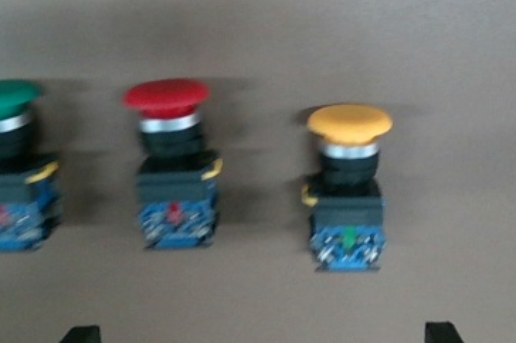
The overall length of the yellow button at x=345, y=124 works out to 1.5 inches.
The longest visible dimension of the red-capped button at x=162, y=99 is 1.5 inches.
